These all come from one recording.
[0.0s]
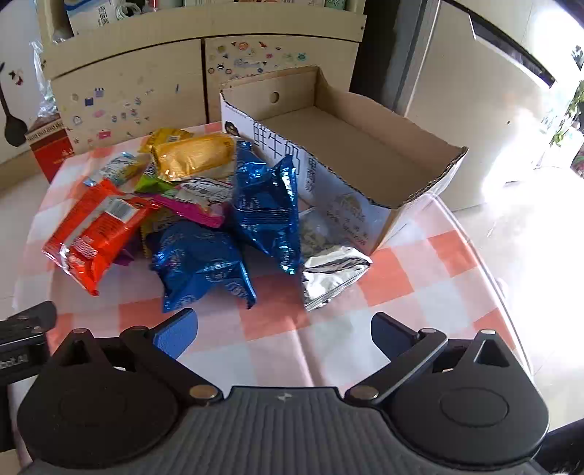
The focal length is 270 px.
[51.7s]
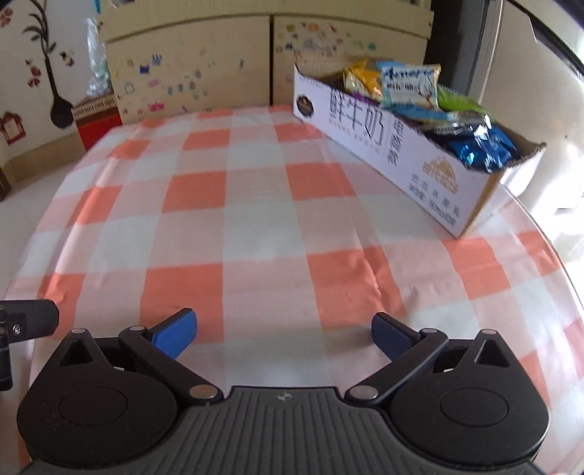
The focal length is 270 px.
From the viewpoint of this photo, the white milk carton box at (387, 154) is nine inches away.
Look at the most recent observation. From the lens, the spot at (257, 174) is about ten inches away.
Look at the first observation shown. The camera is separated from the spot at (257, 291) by nine inches.
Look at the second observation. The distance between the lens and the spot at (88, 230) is eight inches.
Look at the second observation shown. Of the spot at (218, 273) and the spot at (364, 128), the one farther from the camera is the spot at (364, 128).
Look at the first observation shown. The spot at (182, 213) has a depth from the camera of nine inches.
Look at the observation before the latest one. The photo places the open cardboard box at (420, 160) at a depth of thirteen inches.
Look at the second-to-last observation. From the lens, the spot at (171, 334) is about four inches away.
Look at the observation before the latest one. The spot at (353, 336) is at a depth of nine inches.
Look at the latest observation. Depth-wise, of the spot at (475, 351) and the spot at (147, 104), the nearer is the spot at (475, 351).
